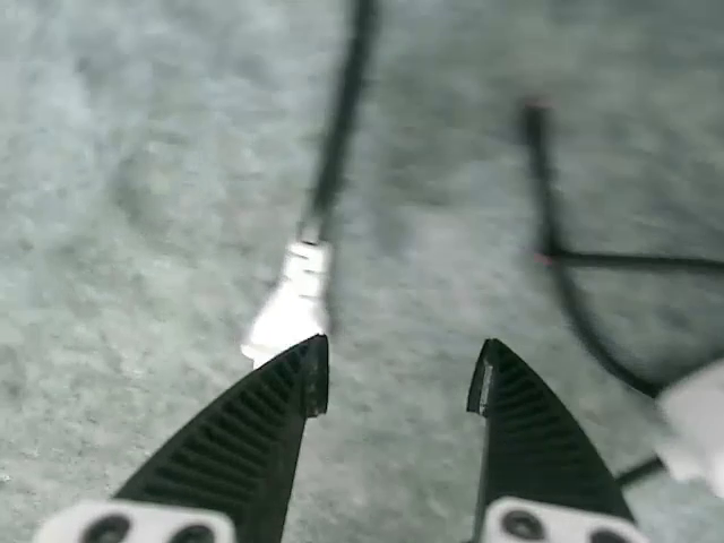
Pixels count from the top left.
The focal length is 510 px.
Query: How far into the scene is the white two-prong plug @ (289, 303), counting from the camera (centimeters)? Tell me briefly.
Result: The white two-prong plug @ (289, 303) lies at roughly 15.2 cm from the camera.
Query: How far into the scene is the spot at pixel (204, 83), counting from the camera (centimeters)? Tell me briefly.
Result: The spot at pixel (204, 83) lies at roughly 12.1 cm from the camera.
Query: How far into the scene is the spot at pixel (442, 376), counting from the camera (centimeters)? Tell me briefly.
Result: The spot at pixel (442, 376) lies at roughly 16.7 cm from the camera.
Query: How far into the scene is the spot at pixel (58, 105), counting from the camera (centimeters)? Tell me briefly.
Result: The spot at pixel (58, 105) lies at roughly 12.6 cm from the camera.
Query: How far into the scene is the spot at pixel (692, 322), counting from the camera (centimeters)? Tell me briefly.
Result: The spot at pixel (692, 322) lies at roughly 14.9 cm from the camera.
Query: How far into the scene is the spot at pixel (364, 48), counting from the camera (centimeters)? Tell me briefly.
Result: The spot at pixel (364, 48) lies at roughly 11.4 cm from the camera.
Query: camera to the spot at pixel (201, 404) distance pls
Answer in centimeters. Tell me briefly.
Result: Seen from the camera, the spot at pixel (201, 404) lies at a depth of 18.0 cm.
